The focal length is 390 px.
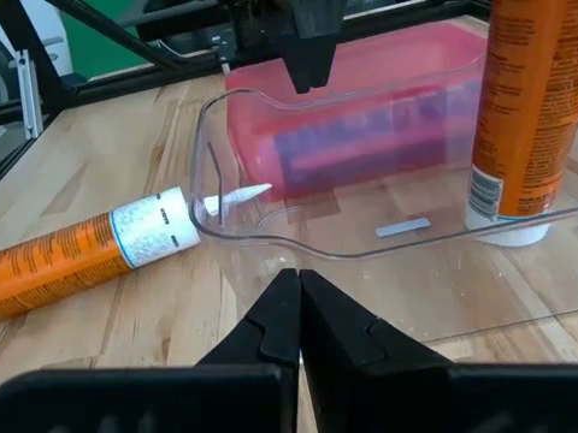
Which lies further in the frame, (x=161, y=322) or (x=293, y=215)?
(x=293, y=215)

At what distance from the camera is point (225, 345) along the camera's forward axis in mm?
64

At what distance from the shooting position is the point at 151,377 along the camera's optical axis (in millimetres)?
34

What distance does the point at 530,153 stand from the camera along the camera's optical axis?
8.36 inches

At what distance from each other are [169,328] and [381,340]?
0.214 metres

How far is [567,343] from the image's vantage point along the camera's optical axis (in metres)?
0.204

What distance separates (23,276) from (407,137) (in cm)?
30.5

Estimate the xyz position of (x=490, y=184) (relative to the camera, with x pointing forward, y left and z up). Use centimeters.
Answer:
(23.3, -11.6, 1.8)

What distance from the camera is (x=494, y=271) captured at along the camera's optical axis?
0.809 ft

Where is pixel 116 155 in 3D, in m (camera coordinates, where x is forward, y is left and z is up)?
(0.480, 0.219, 0.077)

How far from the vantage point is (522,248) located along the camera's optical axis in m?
0.257

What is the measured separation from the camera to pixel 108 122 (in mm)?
580

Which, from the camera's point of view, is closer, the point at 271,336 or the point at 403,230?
the point at 271,336

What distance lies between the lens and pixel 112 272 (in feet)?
0.920

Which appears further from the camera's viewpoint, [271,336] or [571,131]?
[571,131]

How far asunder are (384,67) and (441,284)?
1.019 ft

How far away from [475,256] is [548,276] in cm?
4.0
